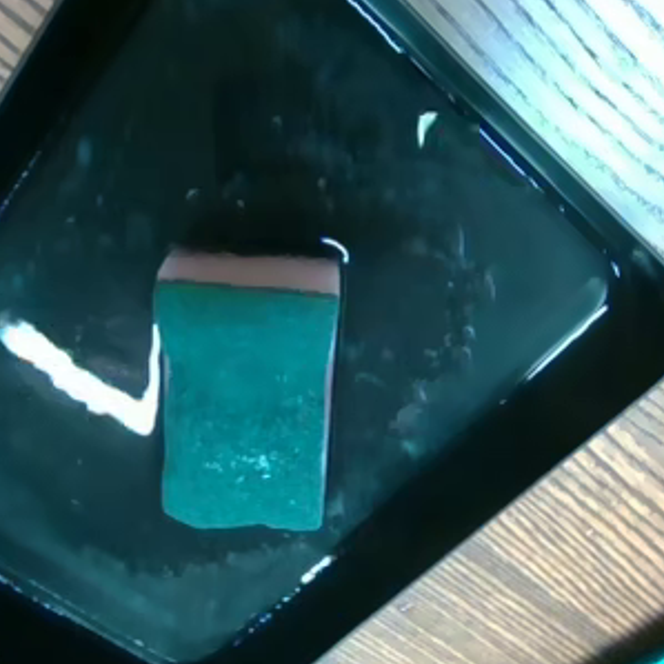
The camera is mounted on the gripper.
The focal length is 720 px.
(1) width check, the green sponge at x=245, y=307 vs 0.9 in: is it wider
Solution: yep
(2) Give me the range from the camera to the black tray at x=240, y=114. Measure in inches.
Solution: 8.4 in
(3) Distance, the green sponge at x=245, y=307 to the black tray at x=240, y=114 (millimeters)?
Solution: 58 mm
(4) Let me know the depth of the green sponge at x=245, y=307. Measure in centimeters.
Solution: 21.2 cm
